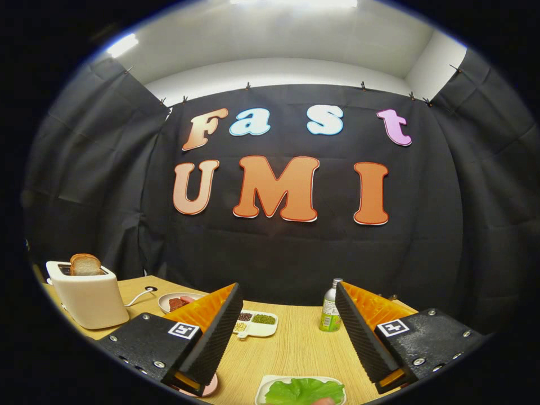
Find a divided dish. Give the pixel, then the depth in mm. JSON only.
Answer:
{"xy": [258, 324], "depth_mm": 403}

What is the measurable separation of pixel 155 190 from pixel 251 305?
0.948m

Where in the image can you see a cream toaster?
(89, 298)

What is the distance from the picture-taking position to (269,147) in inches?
35.35

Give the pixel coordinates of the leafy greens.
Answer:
(304,391)

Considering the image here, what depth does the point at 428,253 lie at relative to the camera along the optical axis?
2.025 ft

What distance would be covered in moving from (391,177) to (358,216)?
29.1 centimetres

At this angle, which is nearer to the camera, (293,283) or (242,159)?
(293,283)

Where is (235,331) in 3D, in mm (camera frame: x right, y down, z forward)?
(-101, 373, 355)

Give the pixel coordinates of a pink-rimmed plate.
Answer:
[208, 387]

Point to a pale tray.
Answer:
[261, 389]

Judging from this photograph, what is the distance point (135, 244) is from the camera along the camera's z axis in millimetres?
925

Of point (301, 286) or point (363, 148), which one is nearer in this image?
point (301, 286)

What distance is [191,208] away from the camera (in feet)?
3.044

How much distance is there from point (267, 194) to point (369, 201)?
1.521ft

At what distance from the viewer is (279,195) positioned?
0.813m

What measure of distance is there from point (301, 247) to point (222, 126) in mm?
901

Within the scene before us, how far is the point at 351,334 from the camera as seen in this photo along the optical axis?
0.075 metres

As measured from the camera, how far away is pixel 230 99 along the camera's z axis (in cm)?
107.3

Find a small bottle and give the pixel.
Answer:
(331, 306)

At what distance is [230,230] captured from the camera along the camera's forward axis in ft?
2.753

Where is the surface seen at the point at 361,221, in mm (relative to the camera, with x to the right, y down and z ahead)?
(395, 94, 722)

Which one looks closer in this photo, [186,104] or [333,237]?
[333,237]
